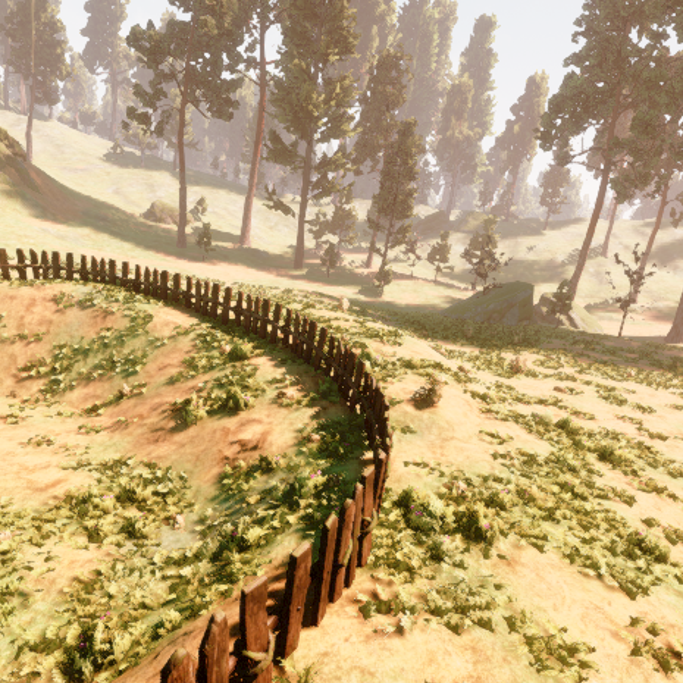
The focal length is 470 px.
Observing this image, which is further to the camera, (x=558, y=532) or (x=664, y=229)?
(x=664, y=229)

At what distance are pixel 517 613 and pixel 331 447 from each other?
482 cm

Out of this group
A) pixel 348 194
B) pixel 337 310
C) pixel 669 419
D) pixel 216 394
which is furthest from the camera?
pixel 348 194

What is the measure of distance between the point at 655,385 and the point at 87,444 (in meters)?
21.3

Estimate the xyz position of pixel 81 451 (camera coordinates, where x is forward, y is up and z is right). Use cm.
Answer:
(1090, -265, -621)

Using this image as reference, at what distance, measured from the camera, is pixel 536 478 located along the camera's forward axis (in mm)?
9240

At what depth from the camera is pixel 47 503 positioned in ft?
28.5

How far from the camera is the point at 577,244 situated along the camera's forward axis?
7637 centimetres

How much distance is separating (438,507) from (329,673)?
10.8ft

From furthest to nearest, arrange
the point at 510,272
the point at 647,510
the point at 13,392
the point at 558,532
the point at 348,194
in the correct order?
the point at 510,272, the point at 348,194, the point at 13,392, the point at 647,510, the point at 558,532

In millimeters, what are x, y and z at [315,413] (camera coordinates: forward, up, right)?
(11398, -1793, -659)

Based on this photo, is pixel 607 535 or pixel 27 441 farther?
pixel 27 441

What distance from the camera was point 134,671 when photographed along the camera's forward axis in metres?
4.82

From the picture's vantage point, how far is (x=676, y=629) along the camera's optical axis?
5644 millimetres

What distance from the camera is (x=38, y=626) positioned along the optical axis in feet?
19.3

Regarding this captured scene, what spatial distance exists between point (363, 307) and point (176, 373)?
24.3m

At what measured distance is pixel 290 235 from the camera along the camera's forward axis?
77736mm

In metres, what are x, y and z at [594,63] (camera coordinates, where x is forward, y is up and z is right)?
(37.85, 20.87, 19.10)

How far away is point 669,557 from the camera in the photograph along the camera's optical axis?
7.14m

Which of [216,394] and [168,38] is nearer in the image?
[216,394]

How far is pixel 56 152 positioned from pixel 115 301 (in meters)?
81.2

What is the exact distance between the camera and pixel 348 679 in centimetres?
426

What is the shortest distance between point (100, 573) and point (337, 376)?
7.17 meters
